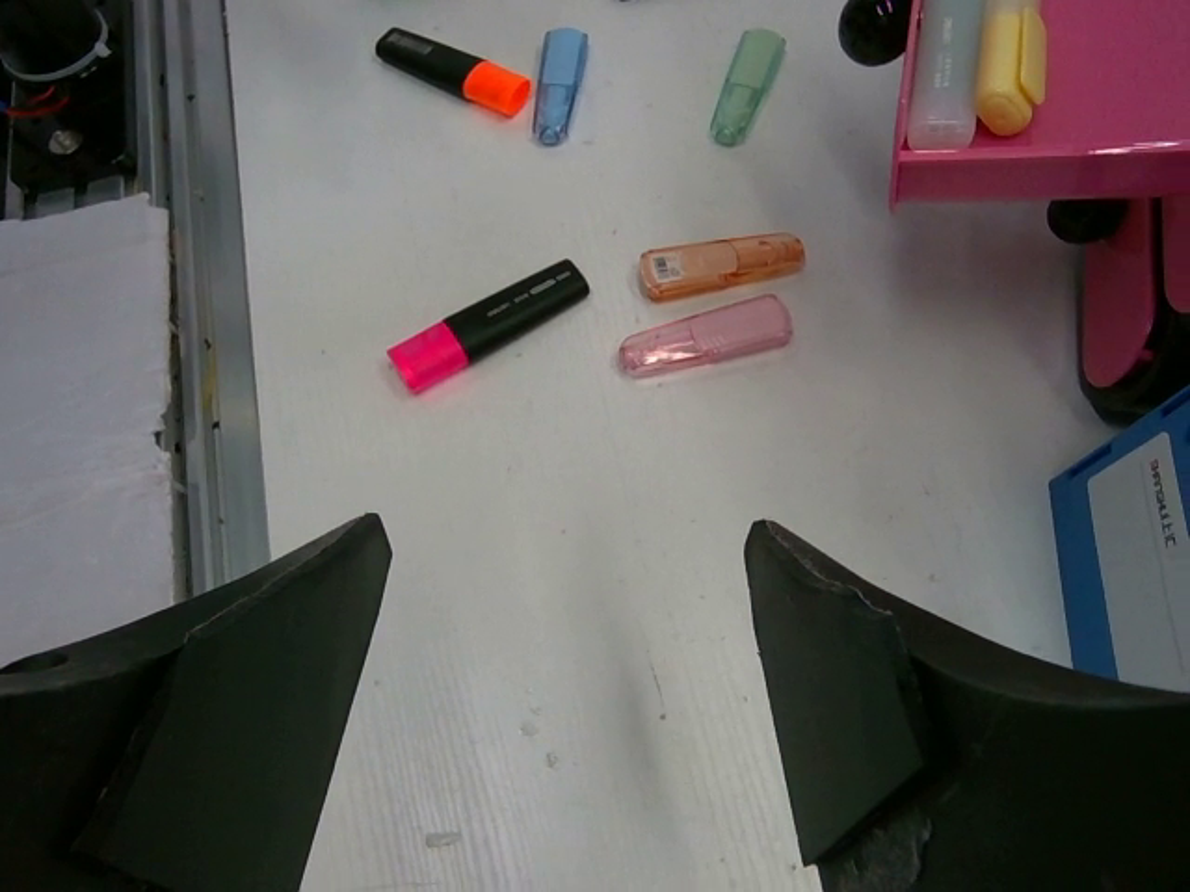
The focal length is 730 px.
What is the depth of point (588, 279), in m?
0.38
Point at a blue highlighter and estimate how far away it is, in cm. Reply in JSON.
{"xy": [564, 54], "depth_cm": 42.9}
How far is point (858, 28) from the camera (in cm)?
28.4
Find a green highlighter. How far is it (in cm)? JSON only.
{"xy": [763, 47], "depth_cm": 42.4}
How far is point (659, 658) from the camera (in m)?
0.31
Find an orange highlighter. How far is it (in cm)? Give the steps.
Location: (683, 270)
Edges: (643, 278), (801, 247)
Size in the image = sqrt((801 - 643)^2 + (278 - 247)^2) = 161 px
True size: about 8.4 cm
Depth = focal length * true size / size in the image = 730 * 8.4 / 161 = 38.1 cm
